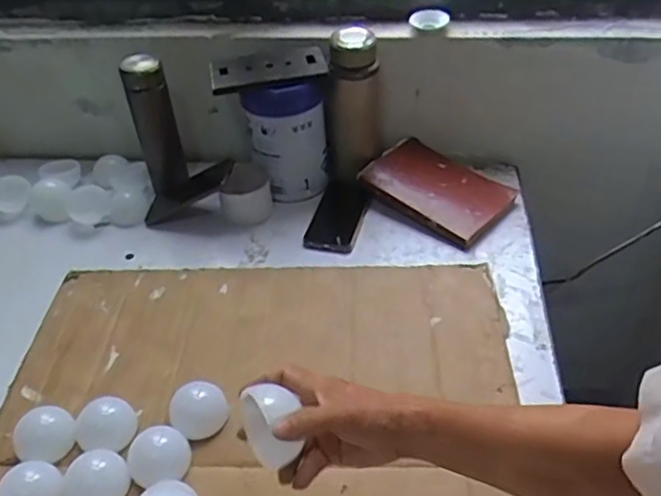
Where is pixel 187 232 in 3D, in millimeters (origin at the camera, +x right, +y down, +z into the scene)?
(-224, -25, 989)

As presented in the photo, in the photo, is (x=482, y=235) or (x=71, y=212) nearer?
(x=482, y=235)

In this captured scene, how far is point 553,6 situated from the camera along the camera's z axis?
94.6 cm

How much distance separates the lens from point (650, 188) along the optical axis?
3.770 feet

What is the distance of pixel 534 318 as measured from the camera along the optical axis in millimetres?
813

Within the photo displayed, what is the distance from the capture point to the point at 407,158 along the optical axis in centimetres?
100.4

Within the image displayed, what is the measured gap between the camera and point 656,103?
1019 mm

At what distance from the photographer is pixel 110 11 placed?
41.22 inches

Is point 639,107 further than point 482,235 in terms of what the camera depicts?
Yes

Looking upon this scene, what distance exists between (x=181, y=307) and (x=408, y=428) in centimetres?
45.6

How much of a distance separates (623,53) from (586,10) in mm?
86

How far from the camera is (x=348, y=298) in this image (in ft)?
2.757

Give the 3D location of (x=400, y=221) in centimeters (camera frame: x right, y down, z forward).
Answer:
(10.8, -4.0, 96.5)

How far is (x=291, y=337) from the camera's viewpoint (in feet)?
2.563

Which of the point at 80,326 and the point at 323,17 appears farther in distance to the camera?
the point at 323,17

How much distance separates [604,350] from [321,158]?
27.96 inches

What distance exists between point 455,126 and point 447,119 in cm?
2.1

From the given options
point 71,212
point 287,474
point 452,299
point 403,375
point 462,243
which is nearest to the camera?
point 287,474

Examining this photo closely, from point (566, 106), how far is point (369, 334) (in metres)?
0.543

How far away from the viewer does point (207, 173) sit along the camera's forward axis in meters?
1.073

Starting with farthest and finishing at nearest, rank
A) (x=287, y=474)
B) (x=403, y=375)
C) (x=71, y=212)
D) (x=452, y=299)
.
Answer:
(x=71, y=212) > (x=452, y=299) > (x=403, y=375) > (x=287, y=474)

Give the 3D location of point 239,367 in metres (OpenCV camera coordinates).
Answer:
(-0.109, 0.143, 0.755)

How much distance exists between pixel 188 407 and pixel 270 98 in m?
0.455
